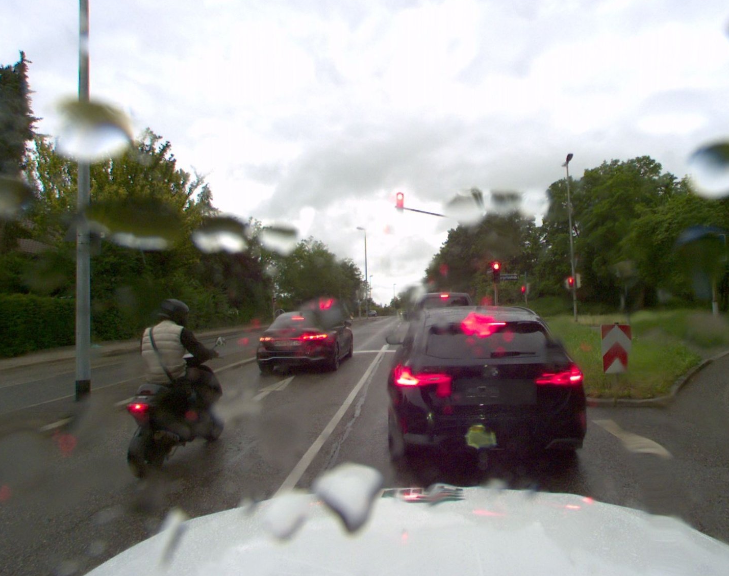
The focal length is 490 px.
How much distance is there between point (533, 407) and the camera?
4.05m

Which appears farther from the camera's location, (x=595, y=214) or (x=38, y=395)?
(x=595, y=214)

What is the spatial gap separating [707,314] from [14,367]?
961 inches

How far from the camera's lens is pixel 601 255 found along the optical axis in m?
41.7

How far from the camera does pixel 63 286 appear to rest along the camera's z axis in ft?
78.8

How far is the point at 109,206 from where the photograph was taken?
27.6m

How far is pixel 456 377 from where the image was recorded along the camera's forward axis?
419 centimetres

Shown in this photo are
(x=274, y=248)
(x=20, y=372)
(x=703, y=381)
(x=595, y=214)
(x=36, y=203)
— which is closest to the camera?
(x=703, y=381)

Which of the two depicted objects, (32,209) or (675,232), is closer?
(675,232)

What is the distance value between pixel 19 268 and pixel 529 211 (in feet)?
168

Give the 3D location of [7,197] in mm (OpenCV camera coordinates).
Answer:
(-17730, -4505, 27360)

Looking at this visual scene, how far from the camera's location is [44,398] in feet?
32.4

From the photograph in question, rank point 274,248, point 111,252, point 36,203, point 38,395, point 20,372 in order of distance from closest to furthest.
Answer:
point 38,395 → point 20,372 → point 111,252 → point 36,203 → point 274,248

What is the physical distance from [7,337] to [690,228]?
2432 centimetres

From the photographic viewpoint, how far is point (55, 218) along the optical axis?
26852 millimetres

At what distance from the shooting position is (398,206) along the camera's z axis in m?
19.4

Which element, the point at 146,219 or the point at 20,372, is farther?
the point at 146,219

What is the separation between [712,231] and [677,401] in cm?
1235

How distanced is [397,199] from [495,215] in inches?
1666

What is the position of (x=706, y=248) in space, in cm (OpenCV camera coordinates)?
(1093, -124, 1459)

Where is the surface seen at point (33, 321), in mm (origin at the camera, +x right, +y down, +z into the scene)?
(-12225, 1274, 20142)

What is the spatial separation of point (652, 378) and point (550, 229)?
4485cm

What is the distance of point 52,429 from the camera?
664cm
